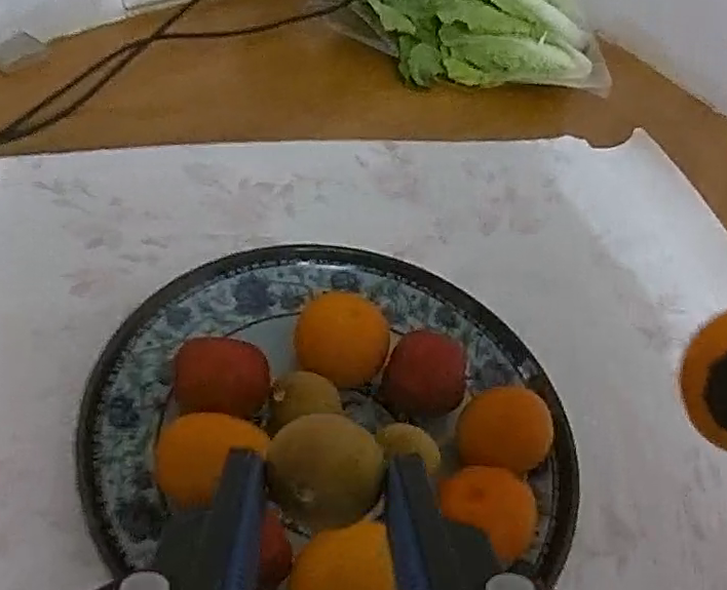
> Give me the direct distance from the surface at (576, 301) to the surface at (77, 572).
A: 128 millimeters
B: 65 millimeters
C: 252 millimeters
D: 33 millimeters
C
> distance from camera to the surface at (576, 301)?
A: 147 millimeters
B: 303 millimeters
B
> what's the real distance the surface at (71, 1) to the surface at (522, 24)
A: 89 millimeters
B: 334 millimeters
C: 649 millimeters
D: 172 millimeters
B
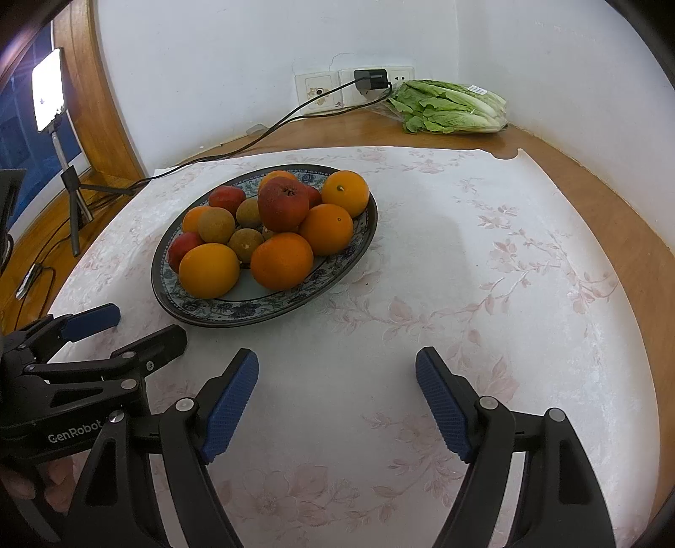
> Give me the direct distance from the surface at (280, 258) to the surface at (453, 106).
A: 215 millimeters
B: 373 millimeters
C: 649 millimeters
B
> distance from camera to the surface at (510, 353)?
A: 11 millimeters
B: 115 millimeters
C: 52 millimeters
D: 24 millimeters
B
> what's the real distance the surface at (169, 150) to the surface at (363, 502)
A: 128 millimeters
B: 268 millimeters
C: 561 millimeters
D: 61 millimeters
C
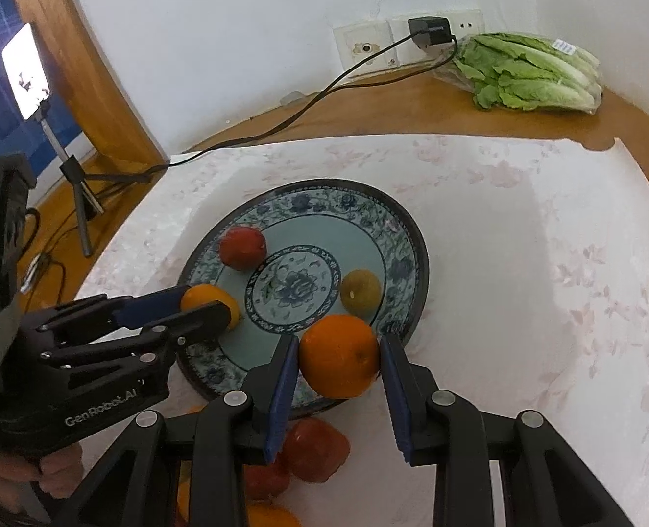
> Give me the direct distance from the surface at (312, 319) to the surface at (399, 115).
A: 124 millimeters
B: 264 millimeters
B
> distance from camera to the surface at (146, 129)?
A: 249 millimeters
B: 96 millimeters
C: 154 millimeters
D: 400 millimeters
D
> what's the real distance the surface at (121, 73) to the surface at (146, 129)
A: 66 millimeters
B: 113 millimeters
B
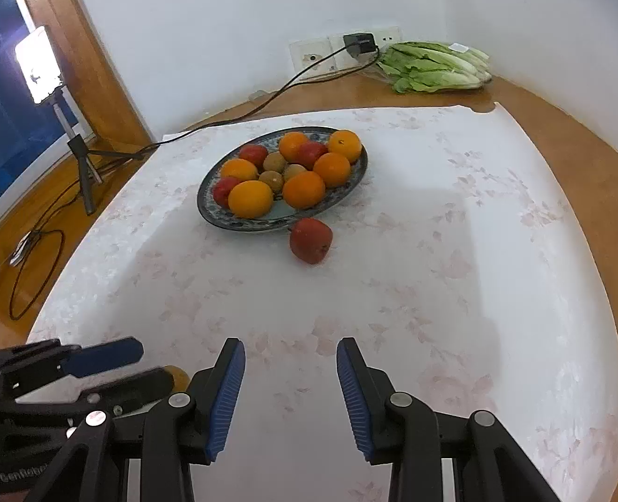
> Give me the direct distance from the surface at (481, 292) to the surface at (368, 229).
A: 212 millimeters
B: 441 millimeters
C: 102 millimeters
C
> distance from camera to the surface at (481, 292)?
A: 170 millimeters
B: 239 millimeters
A
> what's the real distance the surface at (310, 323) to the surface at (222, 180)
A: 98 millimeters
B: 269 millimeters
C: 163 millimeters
C
